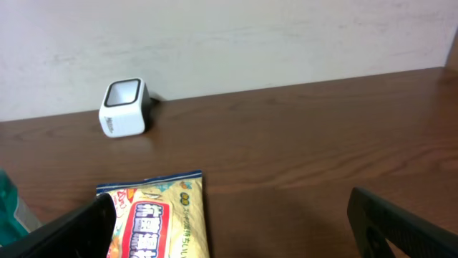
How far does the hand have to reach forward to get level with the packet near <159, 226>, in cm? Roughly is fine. 10cm
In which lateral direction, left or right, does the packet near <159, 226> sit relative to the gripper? Left
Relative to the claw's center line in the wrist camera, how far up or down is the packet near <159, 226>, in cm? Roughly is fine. Down by 12cm
